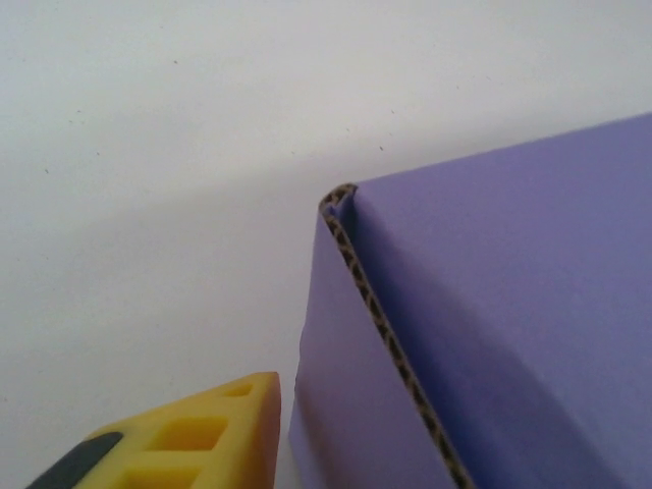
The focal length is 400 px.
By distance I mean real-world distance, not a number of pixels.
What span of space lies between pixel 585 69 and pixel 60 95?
31.9 cm

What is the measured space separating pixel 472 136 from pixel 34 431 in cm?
22.2

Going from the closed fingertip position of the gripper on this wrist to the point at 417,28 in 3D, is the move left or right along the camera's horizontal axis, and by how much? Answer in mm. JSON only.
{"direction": "right", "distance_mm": 60}

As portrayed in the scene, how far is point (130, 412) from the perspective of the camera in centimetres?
11.9

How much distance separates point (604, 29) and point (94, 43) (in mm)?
362

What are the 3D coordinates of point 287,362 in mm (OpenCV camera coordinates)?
(-12, 40, 136)

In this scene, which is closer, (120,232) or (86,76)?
(120,232)

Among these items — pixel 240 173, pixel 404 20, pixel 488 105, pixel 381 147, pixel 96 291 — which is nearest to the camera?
pixel 96 291

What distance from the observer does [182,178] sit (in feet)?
0.543

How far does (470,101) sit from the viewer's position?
0.231m

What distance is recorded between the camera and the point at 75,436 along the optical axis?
0.114 m

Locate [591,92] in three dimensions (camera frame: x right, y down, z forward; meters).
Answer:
(0.177, -0.100, 0.260)

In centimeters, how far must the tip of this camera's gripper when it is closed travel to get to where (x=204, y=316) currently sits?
6.3

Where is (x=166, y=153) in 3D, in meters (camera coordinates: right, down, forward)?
(-0.067, -0.039, 0.171)

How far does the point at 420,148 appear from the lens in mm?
202

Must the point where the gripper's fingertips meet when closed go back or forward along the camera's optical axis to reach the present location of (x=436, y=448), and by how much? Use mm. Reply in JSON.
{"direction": "back", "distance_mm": 40}

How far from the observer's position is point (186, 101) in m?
0.188

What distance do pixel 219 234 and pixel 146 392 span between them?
0.201ft

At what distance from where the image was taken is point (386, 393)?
62mm

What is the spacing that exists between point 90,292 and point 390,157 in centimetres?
14.0

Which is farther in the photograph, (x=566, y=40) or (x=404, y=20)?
(x=566, y=40)

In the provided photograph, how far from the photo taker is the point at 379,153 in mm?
195

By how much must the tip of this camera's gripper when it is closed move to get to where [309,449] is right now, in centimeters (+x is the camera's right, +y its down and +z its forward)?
(-0.6, 2.1, 1.4)

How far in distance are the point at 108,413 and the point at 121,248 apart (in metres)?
0.057

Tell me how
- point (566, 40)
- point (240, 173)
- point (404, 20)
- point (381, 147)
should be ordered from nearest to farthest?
point (240, 173) → point (381, 147) → point (404, 20) → point (566, 40)

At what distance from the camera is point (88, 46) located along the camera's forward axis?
194 millimetres
